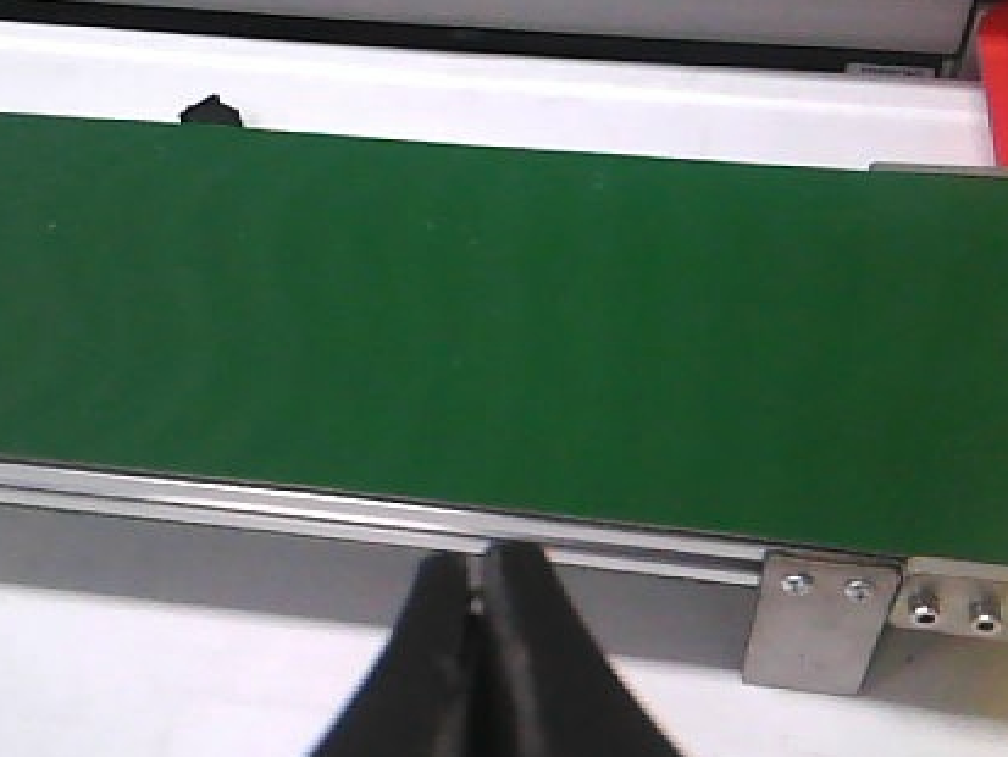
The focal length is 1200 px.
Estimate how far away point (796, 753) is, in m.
0.336
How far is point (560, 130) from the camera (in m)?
0.528
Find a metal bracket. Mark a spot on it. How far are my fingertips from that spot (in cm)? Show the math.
Where the fingertips would meet: at (509, 643), depth ~ 11.7 cm
Metal bracket: at (823, 604), depth ~ 31.1 cm
Ahead = object depth - fingertip depth = 31.1 - 11.7 = 19.4 cm
Right of the fingertips ~ 8.6 cm
Down from the fingertips ~ 4.3 cm
Straight-line distance = sqrt(ahead**2 + right**2 + down**2) = sqrt(19.4**2 + 8.6**2 + 4.3**2) = 21.7 cm
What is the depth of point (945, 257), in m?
0.366
